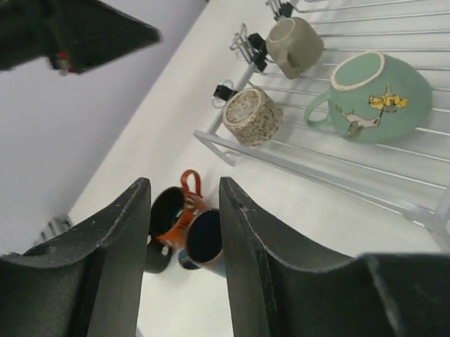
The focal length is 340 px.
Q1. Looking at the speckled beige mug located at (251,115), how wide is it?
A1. Around 75 mm across.

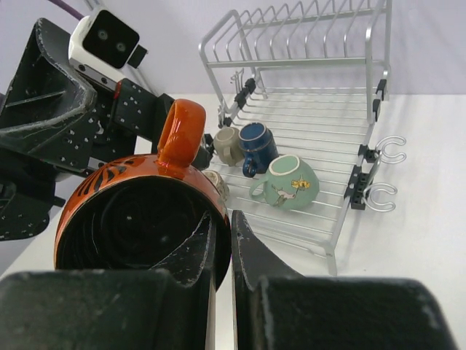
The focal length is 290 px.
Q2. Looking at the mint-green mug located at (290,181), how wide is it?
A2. Around 85 mm across.

